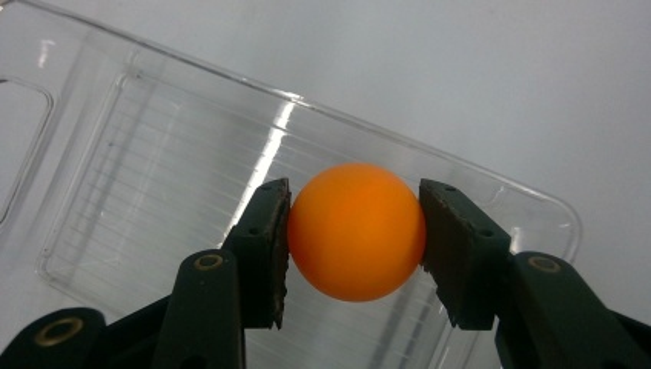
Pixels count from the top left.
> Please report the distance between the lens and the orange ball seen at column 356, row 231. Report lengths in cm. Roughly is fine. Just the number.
7
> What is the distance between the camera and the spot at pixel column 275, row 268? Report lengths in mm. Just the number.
69
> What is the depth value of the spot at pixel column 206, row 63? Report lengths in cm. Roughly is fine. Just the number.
22
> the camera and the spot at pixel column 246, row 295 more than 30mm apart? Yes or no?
yes
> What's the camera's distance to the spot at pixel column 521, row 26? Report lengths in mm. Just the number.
190
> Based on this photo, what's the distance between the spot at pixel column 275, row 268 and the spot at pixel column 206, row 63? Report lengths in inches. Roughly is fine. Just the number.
7
